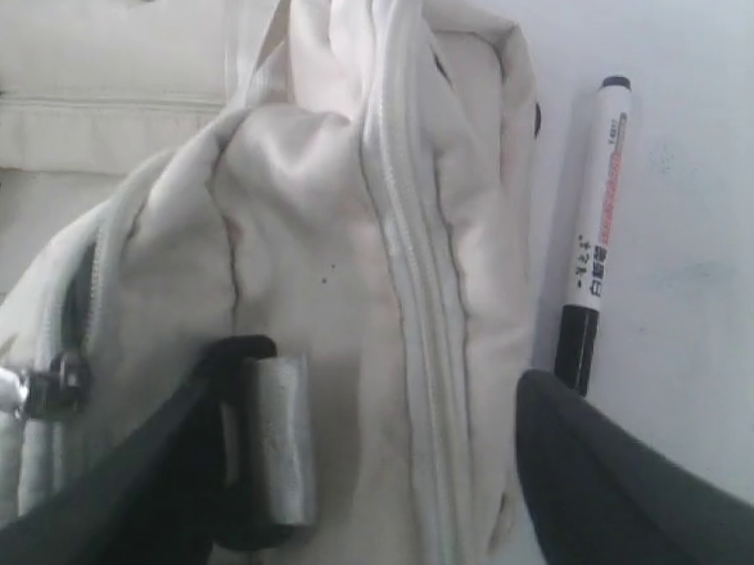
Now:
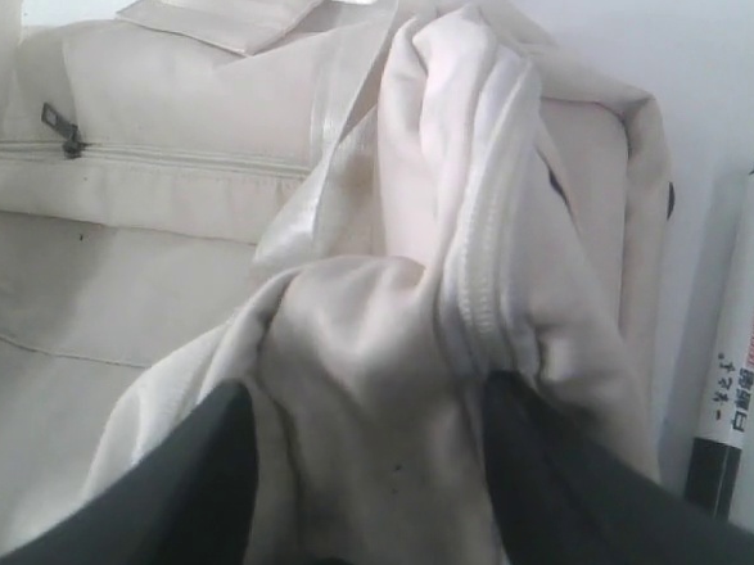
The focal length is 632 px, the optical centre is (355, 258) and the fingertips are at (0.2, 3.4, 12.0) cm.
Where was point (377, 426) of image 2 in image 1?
[313, 235]
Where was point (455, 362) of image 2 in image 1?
[376, 188]
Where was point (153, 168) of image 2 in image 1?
[71, 111]
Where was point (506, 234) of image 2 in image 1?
[411, 72]
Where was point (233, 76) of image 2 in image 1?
[146, 19]
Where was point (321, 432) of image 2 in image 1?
[264, 242]
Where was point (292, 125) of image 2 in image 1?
[206, 62]
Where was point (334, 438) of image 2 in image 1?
[275, 248]
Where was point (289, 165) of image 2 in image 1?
[206, 100]
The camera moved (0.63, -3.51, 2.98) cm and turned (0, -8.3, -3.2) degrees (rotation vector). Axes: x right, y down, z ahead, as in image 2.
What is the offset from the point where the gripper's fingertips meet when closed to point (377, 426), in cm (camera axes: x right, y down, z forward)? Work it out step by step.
In image 1: (313, 235)
Lens distortion: small
Without the rotation = (313, 235) rotated by (0, 8.3, 3.2) degrees = (406, 235)
Shift in y = 235 - 426 = -191 px
Pixels from centre = 235 - 258 = -23 px
Depth = (focal length * move down - pixels from centre * move ahead) / shift = (632 * (-3.51) - (-23) * 2.98) / (-191) = (-2218.32 - (-68.54)) / (-191) = -2149.78 / (-191) = 11.3 cm
Right of the camera = (x - centre x) * depth / focal length = (377 - 355) * 11.3 / 632 = 0.4 cm
Down from the camera = (y - centre y) * depth / focal length = (426 - 258) * 11.3 / 632 = 3.0 cm
From the fingertips = (right, down, depth) - fingertips = (0.4, 3.0, 11.3) - (0.2, 3.4, 12.0) = (0.2, -0.4, -0.7) cm
Is that point where the fingertips would close? yes
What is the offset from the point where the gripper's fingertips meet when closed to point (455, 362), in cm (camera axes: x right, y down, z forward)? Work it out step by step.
In image 1: (376, 188)
Lens distortion: small
Without the rotation = (376, 188) rotated by (0, 8.3, 3.2) degrees = (473, 191)
Shift in y = 191 - 362 = -171 px
Pixels from centre = 191 - 258 = -67 px
Depth = (focal length * move down - pixels from centre * move ahead) / shift = (632 * (-3.51) - (-67) * 2.98) / (-171) = (-2218.32 - (-199.66)) / (-171) = -2018.66 / (-171) = 11.8 cm
Right of the camera = (x - centre x) * depth / focal length = (455 - 355) * 11.8 / 632 = 1.9 cm
Down from the camera = (y - centre y) * depth / focal length = (362 - 258) * 11.8 / 632 = 1.9 cm
From the fingertips = (right, down, depth) - fingertips = (1.9, 1.9, 11.8) - (0.2, 3.4, 12.0) = (1.7, -1.5, -0.2) cm
Is that point where the fingertips would close? maybe
